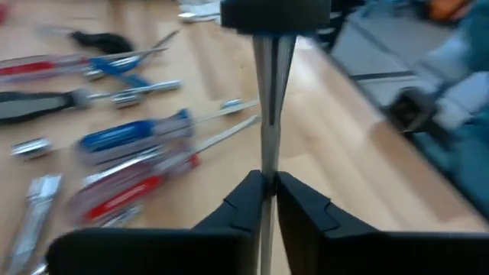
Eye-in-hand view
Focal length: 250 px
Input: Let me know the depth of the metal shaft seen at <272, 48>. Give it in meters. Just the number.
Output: 0.075
